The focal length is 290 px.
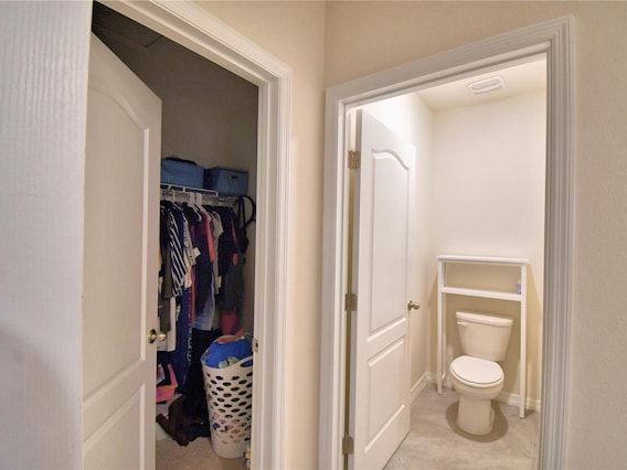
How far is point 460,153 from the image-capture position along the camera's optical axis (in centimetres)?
265

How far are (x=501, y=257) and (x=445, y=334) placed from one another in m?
0.88

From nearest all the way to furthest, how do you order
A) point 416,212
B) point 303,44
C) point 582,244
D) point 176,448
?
point 582,244 → point 303,44 → point 176,448 → point 416,212

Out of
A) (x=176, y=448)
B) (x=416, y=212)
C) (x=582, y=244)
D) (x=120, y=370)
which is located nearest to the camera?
(x=582, y=244)

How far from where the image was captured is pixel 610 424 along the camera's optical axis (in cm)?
79

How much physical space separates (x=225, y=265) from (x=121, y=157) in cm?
123

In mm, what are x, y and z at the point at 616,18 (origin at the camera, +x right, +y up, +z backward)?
(875, 626, -792)

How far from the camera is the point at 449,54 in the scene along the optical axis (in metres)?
1.06

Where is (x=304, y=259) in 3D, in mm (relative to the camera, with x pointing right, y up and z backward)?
(-40, -115, -1328)

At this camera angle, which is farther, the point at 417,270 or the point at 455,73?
the point at 417,270

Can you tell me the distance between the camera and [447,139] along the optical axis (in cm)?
272

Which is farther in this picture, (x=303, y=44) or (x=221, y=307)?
(x=221, y=307)

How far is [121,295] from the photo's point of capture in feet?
3.32

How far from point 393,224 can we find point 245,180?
1.24m

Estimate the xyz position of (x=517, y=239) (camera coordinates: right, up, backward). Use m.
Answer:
(1.73, -0.04, -2.35)

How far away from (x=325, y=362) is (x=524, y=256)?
78.3 inches

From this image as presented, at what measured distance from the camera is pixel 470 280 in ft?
8.37

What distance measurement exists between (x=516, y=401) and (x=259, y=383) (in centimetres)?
243

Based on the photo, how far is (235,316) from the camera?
2.16 m

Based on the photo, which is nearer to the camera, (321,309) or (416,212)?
(321,309)

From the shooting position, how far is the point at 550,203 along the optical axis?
883mm

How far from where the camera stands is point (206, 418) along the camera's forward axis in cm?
206

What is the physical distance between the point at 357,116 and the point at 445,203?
164 centimetres
